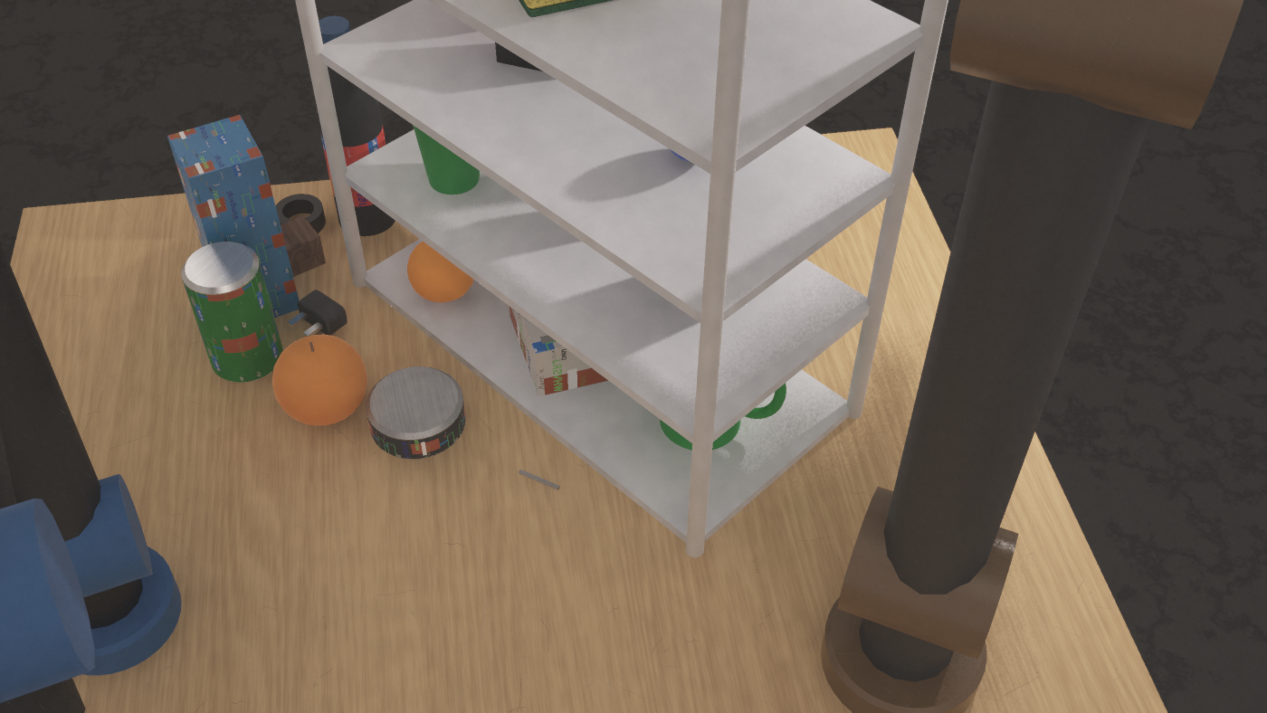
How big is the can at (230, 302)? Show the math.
Physical size ≈ 13.1 cm
Endpoints: (211, 243), (257, 379)
Apparent size = √((257 − 211)² + (379 − 243)²) = 144 px
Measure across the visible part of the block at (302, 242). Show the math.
Physical size ≈ 5.2 cm
Endpoints: (297, 218), (309, 269)
Apparent size = √((309 − 297)² + (269 − 218)²) = 52 px
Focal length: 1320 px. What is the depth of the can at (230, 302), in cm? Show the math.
Depth = focal length × physical size ÷ apparent size = 1320 × 13.1 ÷ 144 = 120.1 cm
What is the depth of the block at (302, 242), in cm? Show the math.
Depth = focal length × physical size ÷ apparent size = 1320 × 5.2 ÷ 52 = 132.0 cm
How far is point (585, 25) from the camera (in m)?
0.902
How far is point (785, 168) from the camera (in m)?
1.006
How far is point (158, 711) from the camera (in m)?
0.991
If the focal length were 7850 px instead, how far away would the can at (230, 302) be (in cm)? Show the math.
Depth = focal length × physical size ÷ apparent size = 7850 × 13.1 ÷ 144 = 714.1 cm
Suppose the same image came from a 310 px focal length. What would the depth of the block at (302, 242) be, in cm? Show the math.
Depth = focal length × physical size ÷ apparent size = 310 × 5.2 ÷ 52 = 31.0 cm
